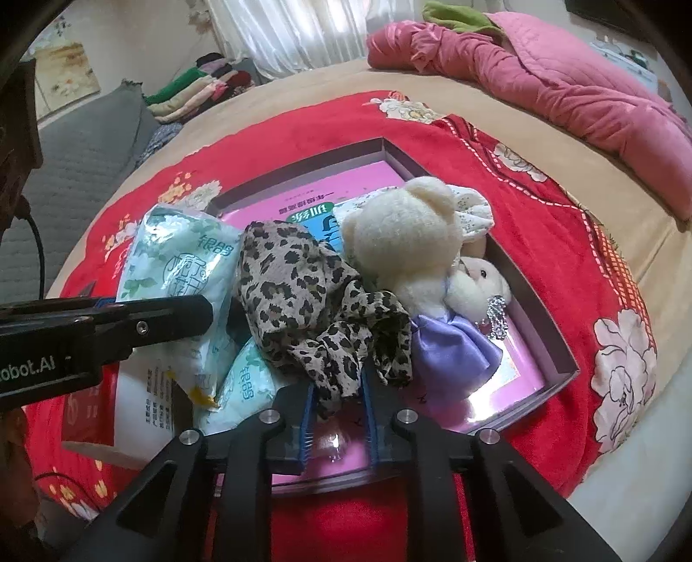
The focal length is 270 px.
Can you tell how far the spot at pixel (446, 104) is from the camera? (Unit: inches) Approx. 16.4 inches.
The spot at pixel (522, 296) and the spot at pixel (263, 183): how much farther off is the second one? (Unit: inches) Approx. 6.1 inches.
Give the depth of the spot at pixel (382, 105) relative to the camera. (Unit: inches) Approx. 14.8 inches.
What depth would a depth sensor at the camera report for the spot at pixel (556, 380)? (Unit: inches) Approx. 4.2 inches.
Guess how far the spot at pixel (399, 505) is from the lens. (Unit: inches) Approx. 4.2 inches.
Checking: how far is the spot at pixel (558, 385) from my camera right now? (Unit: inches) Approx. 3.7 inches.
